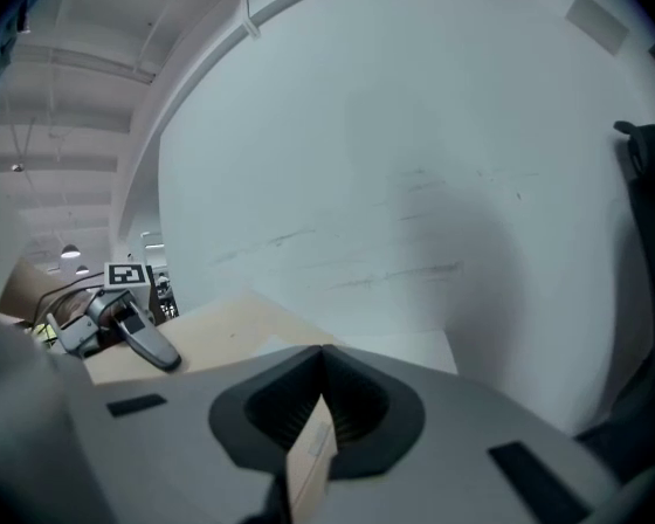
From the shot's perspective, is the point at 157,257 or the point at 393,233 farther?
the point at 157,257

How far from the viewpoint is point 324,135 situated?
1.277ft

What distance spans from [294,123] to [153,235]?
4972mm

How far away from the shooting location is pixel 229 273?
1.975 ft

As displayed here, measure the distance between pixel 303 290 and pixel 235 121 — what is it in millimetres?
664

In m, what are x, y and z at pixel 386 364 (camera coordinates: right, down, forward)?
(0.029, 0.050, 0.077)

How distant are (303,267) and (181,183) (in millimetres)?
830

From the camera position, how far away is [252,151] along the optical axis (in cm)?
48.6

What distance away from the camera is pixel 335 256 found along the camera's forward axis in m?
0.427

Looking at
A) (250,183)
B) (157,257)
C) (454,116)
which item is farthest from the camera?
(157,257)

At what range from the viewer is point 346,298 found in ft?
1.409

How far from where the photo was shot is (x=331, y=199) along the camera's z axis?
41.0 centimetres

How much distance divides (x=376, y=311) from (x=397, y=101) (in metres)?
0.500

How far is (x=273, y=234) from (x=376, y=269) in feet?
0.992

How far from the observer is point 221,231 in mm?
591

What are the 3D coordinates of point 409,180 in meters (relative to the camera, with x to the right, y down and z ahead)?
(0.175, -0.170, 0.336)

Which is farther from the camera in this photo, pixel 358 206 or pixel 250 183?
pixel 250 183

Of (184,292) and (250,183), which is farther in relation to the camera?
(184,292)

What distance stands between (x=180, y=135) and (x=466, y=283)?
1.406 meters

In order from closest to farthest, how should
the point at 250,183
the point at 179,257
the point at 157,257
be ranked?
the point at 250,183 → the point at 179,257 → the point at 157,257

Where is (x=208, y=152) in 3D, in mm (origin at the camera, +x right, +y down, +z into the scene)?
(-497, -461, 578)

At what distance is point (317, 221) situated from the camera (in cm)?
43.3

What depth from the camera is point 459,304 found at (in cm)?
32.8
